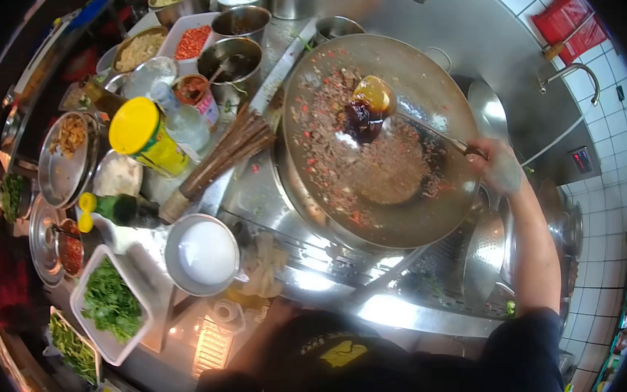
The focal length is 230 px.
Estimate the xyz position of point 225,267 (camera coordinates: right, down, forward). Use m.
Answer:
(-0.175, 0.141, 0.412)

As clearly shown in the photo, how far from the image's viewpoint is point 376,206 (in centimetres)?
51.0

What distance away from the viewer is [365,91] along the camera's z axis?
0.470 metres

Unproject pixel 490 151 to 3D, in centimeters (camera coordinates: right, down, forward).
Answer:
(28.9, -7.9, 28.5)

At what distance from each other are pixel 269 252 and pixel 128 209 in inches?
11.43

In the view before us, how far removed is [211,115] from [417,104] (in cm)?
53.6

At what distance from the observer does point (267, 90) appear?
533 mm

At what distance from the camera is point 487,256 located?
60.5 cm

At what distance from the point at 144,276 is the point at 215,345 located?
102.7cm

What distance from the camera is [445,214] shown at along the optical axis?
505 mm

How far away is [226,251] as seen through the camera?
43.0cm

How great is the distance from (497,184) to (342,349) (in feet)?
1.182

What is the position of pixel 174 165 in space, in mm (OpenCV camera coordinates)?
(-306, -73, 432)

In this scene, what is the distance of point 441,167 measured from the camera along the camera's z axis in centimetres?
55.3

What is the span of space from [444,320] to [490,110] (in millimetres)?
747

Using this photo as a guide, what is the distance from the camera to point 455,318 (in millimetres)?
490

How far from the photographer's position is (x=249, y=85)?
1.486 ft

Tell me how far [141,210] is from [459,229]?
0.849 m
